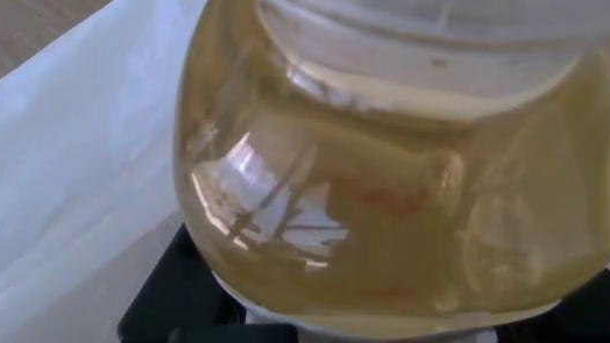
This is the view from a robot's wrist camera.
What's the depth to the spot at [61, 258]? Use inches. About 7.7 in from the camera.
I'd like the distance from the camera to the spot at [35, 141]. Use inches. Around 8.7 in.
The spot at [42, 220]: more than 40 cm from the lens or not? No
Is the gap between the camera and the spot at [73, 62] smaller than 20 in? Yes
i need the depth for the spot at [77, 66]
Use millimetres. Maybe 234 mm.
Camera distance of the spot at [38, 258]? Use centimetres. Around 19.6 cm.
